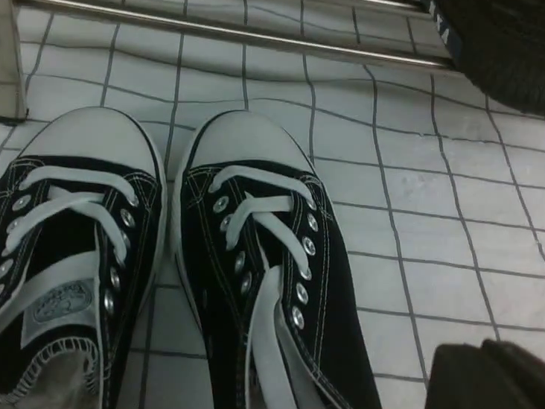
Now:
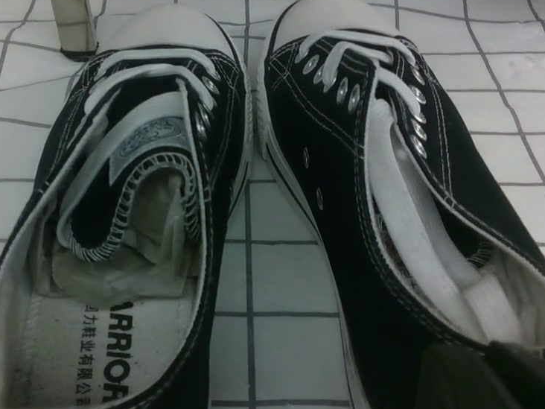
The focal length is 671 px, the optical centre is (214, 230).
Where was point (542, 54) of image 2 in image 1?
[433, 173]
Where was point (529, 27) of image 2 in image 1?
[427, 142]
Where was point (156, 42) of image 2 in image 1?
[82, 154]
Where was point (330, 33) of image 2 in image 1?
[242, 171]
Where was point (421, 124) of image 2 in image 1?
[305, 283]
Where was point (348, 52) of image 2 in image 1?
[250, 218]
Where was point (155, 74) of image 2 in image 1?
[76, 212]
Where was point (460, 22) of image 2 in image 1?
[368, 129]
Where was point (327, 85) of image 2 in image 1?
[229, 244]
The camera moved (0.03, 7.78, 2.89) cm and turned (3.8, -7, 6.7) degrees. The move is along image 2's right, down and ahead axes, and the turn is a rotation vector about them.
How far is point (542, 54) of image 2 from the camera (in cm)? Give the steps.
In image 1: (433, 173)
Lens distortion: small
With the camera's turn undone = (433, 173) rotated by (-3.8, 7, -6.7) degrees = (520, 185)
Shift in y = 185 - 54 = 131 px
Pixels from centre = 185 - 230 = -45 px
Depth = (focal length · move down - pixels from centre · move ahead) / shift = (671 · 7.78 - (-45) · 2.89) / 131 = (5220.38 - (-130.05)) / 131 = 5350.43 / 131 = 40.8 cm
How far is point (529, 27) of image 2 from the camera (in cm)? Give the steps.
In image 1: (427, 142)
Lens distortion: small
With the camera's turn undone = (427, 142) rotated by (-3.8, 7, -6.7) degrees = (509, 154)
Shift in y = 154 - 27 = 127 px
Pixels from centre = 154 - 230 = -76 px
Depth = (focal length · move down - pixels from centre · move ahead) / shift = (671 · 7.78 - (-76) · 2.89) / 127 = (5220.38 - (-219.64)) / 127 = 5440.02 / 127 = 42.8 cm
